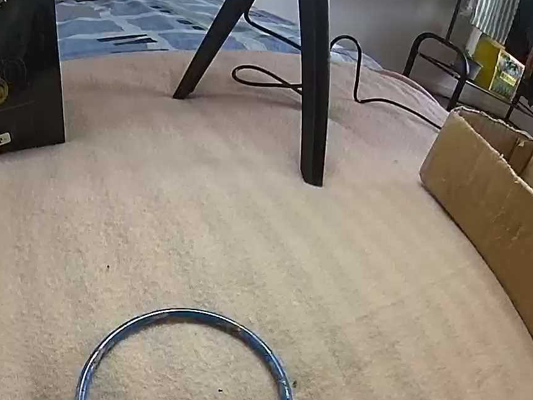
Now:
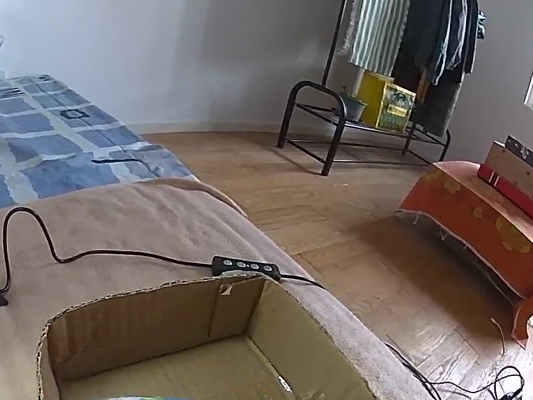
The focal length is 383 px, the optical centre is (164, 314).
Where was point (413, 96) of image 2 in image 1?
[522, 68]
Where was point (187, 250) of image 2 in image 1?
[441, 124]
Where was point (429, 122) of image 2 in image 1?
out of view
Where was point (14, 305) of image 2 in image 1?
[339, 117]
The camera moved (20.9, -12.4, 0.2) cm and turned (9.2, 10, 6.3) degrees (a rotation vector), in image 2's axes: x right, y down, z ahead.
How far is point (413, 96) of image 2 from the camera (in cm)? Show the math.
Same point in image 1: (522, 68)
Lens distortion: too large to triangulate
Depth by eye: about 153.2 cm
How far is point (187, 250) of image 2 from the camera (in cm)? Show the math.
Same point in image 1: (441, 124)
Lens distortion: too large to triangulate
Depth by eye: about 39.0 cm
